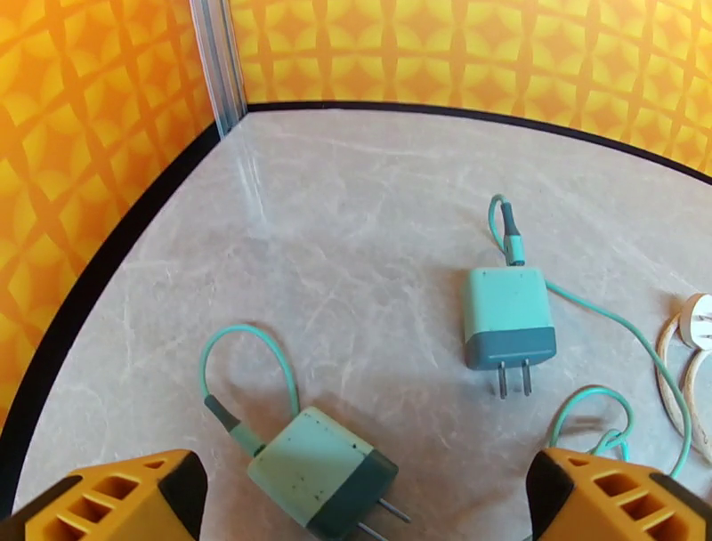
Operator: Tell me whether the teal plug near (510, 333) sits left of the fingers. Answer yes or no.
Robot: no
Operator: If the gripper moves 200 mm in the direction it points, is it still short of the teal plug near (510, 333), or not? Answer yes or no.
Robot: no
